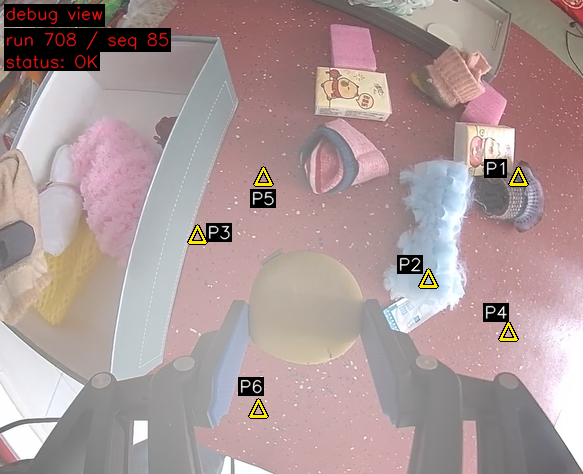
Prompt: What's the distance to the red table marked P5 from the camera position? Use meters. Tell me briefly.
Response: Roughly 0.273 m from the viewpoint.

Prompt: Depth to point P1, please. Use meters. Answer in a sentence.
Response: I'd say 0.228 m.

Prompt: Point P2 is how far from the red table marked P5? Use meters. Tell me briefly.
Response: Estimated: 0.175 m.

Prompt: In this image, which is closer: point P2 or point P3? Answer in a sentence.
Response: That's point P2.

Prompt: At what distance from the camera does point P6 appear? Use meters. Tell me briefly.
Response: Roughly 0.247 m.

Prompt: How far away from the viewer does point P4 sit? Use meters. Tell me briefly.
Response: Looks like 0.247 m.

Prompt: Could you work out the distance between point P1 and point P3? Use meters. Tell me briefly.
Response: Looks like 0.331 m.

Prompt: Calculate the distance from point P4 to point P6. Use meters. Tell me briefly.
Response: Somewhere around 0.283 m.

